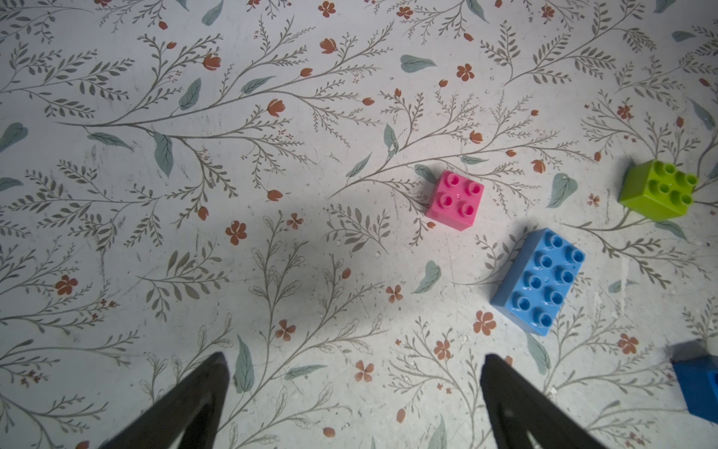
Looking through the camera, the surface at x=567, y=433 is about 2.4 inches away.
The surface at x=96, y=319 appears at a camera distance of 7.2 inches.
The surface at x=567, y=433 and the surface at x=275, y=283 sit about 6.7 inches from each other.
In camera coordinates, the surface at x=373, y=81 has a depth of 8.9 inches.
The estimated depth of the surface at x=568, y=412 from the camera is 6.8 inches.
